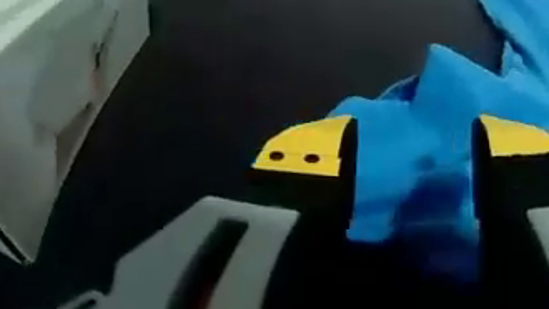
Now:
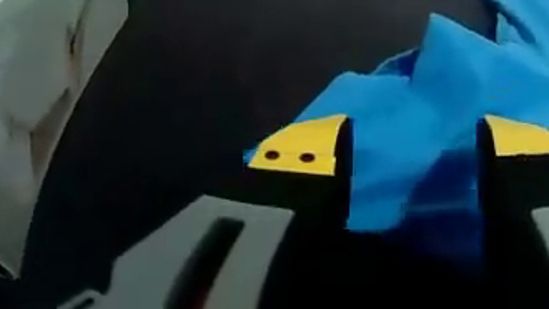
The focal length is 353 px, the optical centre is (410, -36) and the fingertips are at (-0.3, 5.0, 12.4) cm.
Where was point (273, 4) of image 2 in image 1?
[287, 29]
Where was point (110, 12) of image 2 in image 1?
[133, 30]
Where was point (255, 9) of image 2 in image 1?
[270, 34]
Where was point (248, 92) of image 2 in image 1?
[260, 113]
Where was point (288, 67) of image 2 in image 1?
[299, 91]
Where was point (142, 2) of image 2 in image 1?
[163, 24]
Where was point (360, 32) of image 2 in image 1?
[369, 57]
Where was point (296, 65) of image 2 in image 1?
[306, 89]
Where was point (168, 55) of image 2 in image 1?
[187, 75]
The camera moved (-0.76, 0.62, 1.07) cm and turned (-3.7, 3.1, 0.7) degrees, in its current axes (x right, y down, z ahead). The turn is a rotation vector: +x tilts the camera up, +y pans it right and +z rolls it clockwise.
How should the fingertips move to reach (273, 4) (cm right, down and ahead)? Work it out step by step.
Match in image 1: (287, 29)
Lens distortion: small
Without the rotation = (287, 29) rotated by (3.7, -3.1, -0.7) degrees = (267, 8)
Parallax in x = 267 - 273 = -6 px, too small to triangulate
Depth by eye: about 23.8 cm
Right of the camera: about -9.8 cm
Down from the camera: about 2.8 cm
From the fingertips = (right, down, depth) - fingertips = (-9.8, 2.8, 23.8) - (-0.3, 5.0, 12.4) = (-9.5, -2.2, 11.4) cm
Would closing now pinch that exact spot? no
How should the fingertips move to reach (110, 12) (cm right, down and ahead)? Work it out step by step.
Match in image 1: (133, 30)
Lens distortion: too large to triangulate
Depth by eye: about 13.5 cm
Right of the camera: about -15.9 cm
Down from the camera: about 2.6 cm
From the fingertips = (right, down, depth) - fingertips = (-15.9, 2.6, 13.5) - (-0.3, 5.0, 12.4) = (-15.6, -2.4, 1.1) cm
Would closing now pinch that exact spot? no
